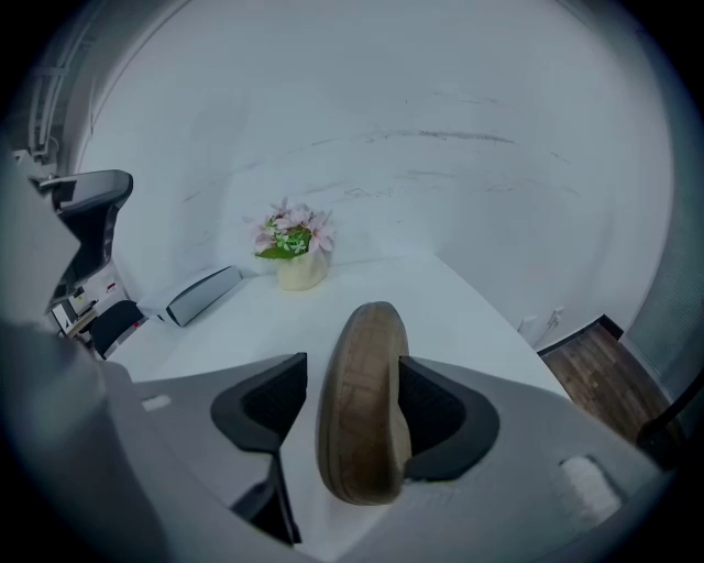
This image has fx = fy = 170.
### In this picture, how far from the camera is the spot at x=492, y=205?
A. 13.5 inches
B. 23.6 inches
A

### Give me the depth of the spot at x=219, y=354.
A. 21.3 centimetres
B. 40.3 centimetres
A

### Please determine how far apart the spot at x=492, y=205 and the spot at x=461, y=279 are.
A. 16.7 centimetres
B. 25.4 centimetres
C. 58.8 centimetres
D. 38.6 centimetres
B

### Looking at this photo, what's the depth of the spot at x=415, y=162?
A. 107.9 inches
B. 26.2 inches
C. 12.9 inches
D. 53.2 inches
C

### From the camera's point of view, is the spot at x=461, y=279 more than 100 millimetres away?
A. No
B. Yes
B

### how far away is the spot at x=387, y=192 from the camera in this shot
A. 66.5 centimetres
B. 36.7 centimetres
B

